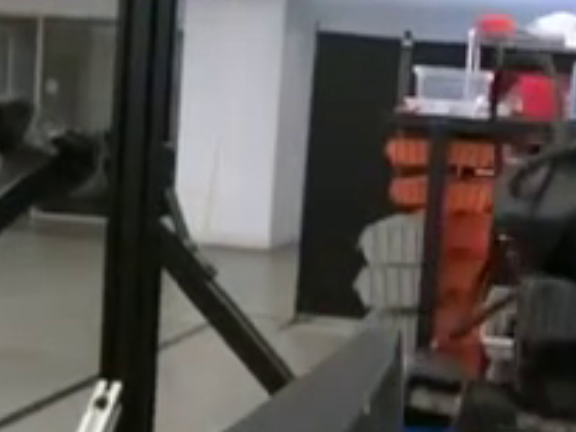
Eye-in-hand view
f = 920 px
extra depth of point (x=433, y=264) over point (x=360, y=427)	8.6 feet
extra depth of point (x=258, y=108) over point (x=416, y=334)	7.9 feet
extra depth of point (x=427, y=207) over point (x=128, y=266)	6.4 feet
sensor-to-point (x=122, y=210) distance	2.4 feet
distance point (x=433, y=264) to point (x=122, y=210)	6.7 feet
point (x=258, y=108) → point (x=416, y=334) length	8.7 feet
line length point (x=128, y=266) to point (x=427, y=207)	6.7 feet
